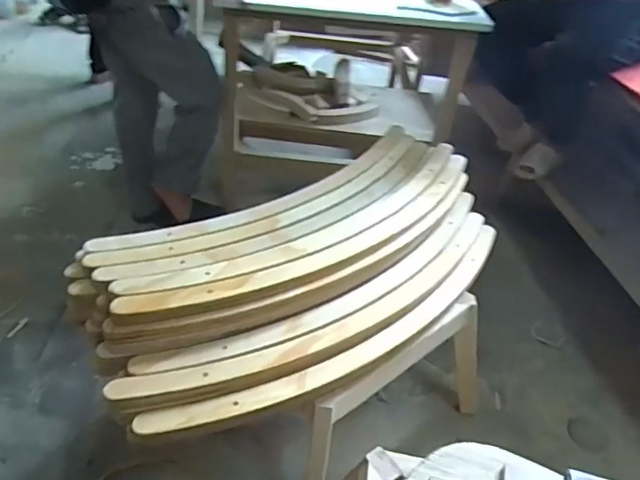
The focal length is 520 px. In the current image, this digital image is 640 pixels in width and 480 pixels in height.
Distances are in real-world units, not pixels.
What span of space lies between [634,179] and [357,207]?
0.997 m

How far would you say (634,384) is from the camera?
1469 mm

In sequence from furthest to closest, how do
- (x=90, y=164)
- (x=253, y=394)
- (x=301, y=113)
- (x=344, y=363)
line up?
(x=90, y=164) → (x=301, y=113) → (x=344, y=363) → (x=253, y=394)

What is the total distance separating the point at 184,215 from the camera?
73.14 inches

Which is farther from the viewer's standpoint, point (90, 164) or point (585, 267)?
point (90, 164)

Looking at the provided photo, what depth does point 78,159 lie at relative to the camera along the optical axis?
2168mm

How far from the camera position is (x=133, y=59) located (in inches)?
60.01

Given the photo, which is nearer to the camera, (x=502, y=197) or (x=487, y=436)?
(x=487, y=436)

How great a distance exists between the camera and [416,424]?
1348 millimetres

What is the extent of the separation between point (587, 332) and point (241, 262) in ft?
3.779

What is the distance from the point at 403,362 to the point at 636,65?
1.085 m

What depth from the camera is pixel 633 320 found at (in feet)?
5.041

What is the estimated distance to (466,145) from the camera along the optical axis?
2.060m

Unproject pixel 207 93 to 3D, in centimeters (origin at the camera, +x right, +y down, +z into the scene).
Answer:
(-37.9, -49.2, 173.2)

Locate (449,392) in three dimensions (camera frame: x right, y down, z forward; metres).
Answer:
(0.338, 0.400, 1.383)

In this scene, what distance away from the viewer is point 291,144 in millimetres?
2027

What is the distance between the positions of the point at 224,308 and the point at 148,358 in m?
0.143

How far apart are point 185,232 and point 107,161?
1.497m

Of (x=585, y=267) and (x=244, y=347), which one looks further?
(x=585, y=267)

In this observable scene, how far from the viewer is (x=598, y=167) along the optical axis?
65.51 inches

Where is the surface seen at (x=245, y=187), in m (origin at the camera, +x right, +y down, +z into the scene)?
(-0.285, -0.199, 1.984)

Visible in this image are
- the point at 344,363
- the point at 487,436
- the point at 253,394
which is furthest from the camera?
the point at 487,436

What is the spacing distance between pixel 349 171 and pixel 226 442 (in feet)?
2.289
